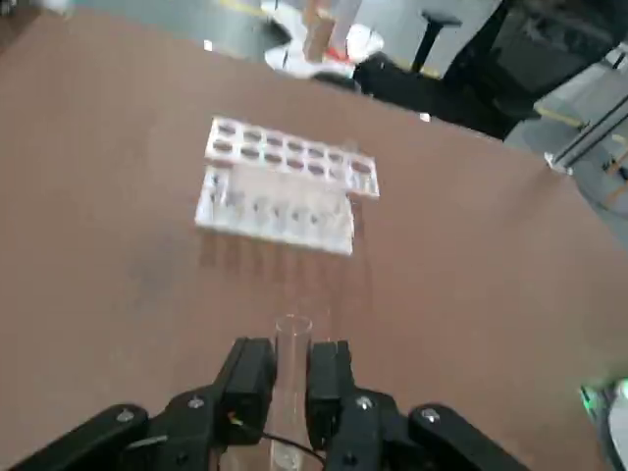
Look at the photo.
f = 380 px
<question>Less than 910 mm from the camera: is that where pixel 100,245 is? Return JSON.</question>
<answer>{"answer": true}</answer>
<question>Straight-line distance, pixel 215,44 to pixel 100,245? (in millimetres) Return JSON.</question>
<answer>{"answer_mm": 2043}</answer>
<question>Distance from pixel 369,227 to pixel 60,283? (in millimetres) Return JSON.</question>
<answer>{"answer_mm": 406}</answer>
